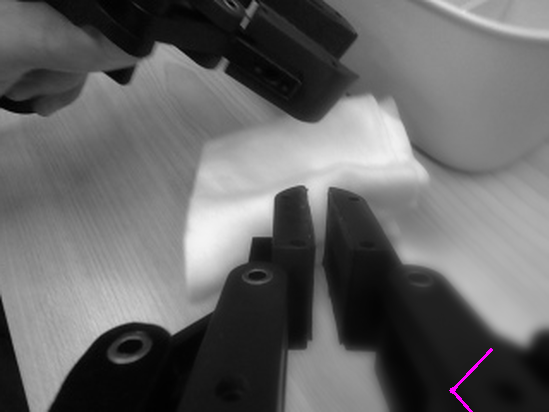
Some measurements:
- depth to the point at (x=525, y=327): 14.7 cm.
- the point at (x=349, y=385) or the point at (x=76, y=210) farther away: The point at (x=76, y=210).
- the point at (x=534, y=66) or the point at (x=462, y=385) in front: The point at (x=462, y=385).
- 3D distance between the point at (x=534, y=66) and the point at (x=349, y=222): 10.2 cm.
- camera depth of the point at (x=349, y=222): 8.5 cm.
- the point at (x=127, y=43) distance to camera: 10.6 cm.
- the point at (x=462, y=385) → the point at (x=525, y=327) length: 13.0 cm.
